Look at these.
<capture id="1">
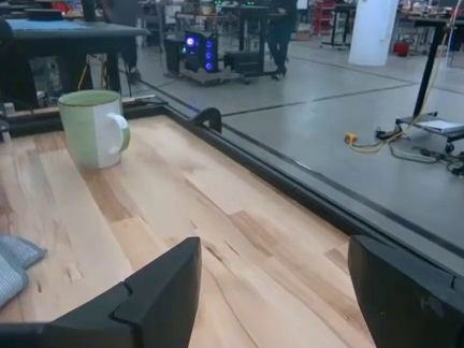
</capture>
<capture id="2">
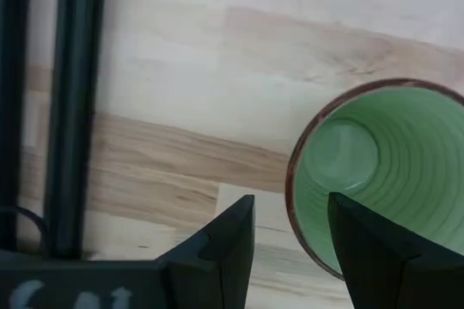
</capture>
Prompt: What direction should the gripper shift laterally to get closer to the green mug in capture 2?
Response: Right.

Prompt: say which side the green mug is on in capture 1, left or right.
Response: Left.

